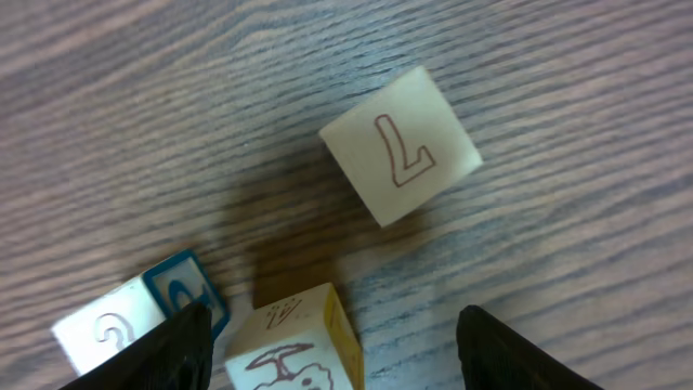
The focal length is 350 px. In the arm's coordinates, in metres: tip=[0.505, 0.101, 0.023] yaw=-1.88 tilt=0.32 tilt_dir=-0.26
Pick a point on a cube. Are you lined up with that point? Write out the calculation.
Cube: at (397, 141)
Where the gripper would land: (342, 312)
Gap right in the image ≈ 0.013 m
Gap up in the image ≈ 0.048 m
Image right, in the arm's axes = (cos(yaw), sin(yaw)) = (cos(-1.88), sin(-1.88)) = (-0.304, -0.953)
Image up, in the arm's axes = (-sin(yaw), cos(yaw)) = (0.953, -0.304)
Move = gap right × image right + gap up × image up = 0.013 × (-0.304, -0.953) + 0.048 × (0.953, -0.304) = (0.042, -0.027) m
Goal = tip + move = (0.505, 0.101) + (0.042, -0.027) = (0.547, 0.074) m
Distance to move = √(0.042² + (-0.027)²) = 0.050 m
Lined up (within 0.02 m)? 0.050 ≥ 0.02, so no
